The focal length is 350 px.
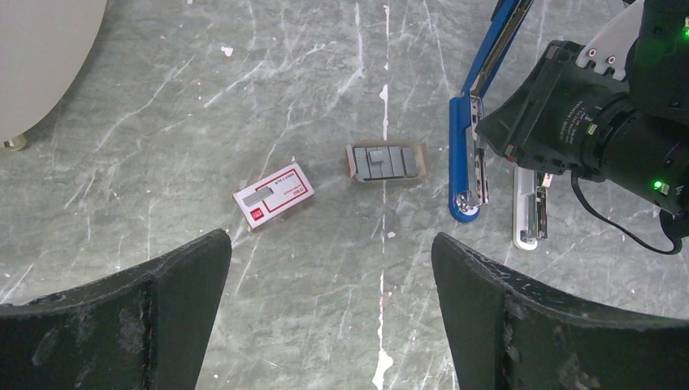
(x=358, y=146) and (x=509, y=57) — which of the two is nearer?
(x=358, y=146)

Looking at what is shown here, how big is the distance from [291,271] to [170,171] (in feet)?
0.49

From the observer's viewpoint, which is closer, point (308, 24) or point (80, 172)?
point (80, 172)

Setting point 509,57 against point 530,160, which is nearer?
point 530,160

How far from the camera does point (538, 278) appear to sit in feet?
1.34

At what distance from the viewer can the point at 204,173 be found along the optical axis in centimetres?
33.5

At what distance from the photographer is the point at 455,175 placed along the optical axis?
1.306ft

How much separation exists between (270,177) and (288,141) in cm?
5.1

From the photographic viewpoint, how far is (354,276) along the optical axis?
351 mm

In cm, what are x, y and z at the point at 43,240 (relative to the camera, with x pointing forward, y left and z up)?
(28.9, 25.0, -3.6)

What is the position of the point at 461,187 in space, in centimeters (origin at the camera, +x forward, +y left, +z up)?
(39.2, -13.2, 1.1)

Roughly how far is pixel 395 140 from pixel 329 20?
0.539ft

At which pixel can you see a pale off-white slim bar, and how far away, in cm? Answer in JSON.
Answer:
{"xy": [529, 214], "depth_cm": 40.5}

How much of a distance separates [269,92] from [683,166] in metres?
0.34

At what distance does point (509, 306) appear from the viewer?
0.08 m

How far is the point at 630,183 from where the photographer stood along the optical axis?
217 millimetres

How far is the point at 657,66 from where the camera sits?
0.591 feet

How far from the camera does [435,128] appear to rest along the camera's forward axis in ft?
1.37
